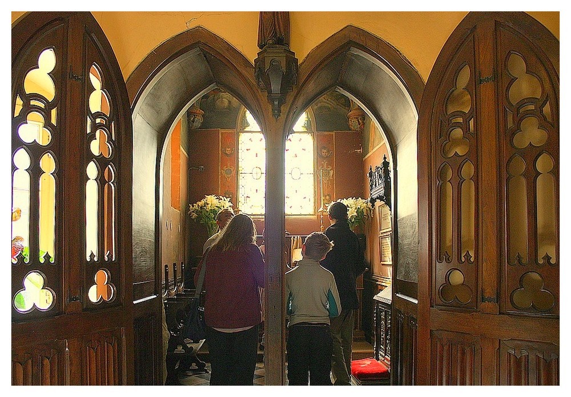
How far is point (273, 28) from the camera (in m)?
3.781
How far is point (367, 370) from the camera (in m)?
5.371
